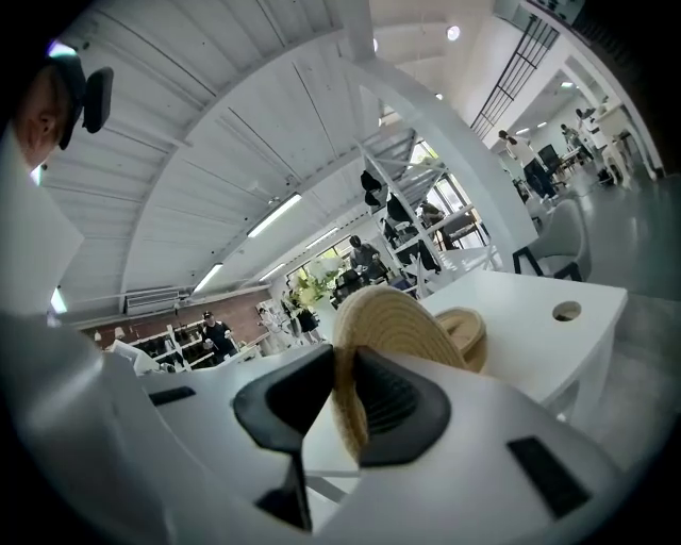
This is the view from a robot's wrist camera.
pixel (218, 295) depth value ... 13.7 ft
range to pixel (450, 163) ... 2.9 ft
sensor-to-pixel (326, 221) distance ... 14.6 ft
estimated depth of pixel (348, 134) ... 6.7 ft
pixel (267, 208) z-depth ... 9.0 ft
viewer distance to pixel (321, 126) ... 5.5 ft
